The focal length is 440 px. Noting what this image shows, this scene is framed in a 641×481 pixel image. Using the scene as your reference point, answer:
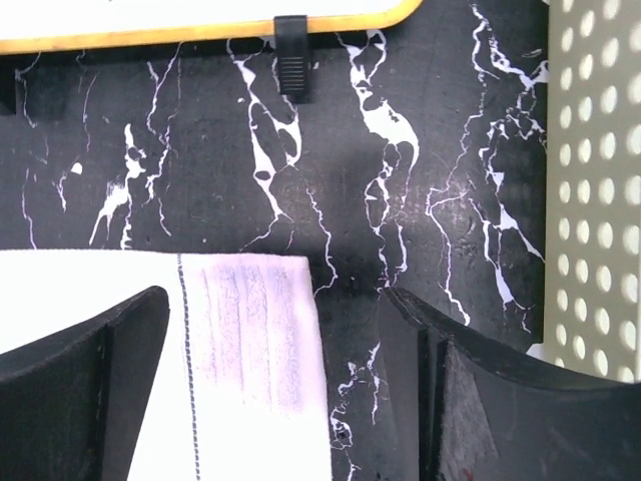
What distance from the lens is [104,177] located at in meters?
0.216

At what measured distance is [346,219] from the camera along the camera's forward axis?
0.210m

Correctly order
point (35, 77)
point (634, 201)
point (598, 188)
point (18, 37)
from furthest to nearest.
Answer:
point (35, 77)
point (18, 37)
point (598, 188)
point (634, 201)

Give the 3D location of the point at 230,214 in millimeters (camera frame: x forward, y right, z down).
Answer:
(214, -45, -13)

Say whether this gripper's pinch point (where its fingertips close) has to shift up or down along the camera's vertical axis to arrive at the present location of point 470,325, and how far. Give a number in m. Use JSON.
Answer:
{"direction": "down", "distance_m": 0.022}

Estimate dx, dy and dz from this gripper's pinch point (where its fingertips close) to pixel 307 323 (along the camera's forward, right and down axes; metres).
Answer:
(0.066, 0.010, 0.022)

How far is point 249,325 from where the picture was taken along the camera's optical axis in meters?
0.218

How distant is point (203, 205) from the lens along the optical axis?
0.702 feet

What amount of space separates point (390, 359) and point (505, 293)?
0.100m

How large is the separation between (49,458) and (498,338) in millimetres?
192

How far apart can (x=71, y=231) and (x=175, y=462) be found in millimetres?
135

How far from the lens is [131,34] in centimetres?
17.9

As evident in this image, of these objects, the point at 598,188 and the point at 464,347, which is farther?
the point at 598,188

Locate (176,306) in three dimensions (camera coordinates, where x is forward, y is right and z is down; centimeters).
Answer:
(21.9, -7.4, 3.4)

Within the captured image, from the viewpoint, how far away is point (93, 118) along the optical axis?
0.213 meters

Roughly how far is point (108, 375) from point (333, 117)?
15.2 cm

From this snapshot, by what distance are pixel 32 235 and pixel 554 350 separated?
26.0cm

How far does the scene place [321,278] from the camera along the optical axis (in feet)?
0.702

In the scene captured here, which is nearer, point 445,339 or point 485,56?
point 445,339

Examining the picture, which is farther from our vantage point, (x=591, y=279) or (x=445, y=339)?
(x=591, y=279)

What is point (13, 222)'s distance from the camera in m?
0.220

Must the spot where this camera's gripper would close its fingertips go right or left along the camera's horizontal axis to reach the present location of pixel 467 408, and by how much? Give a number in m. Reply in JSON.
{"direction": "right", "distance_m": 0.043}

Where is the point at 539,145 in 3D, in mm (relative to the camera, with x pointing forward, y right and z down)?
(202, 99, -43)

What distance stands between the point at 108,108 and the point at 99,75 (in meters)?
0.017

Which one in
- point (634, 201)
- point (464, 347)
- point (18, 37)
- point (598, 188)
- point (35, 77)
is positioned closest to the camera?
point (464, 347)

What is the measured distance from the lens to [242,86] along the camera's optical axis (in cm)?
20.7

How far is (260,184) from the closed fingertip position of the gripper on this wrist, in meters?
0.079
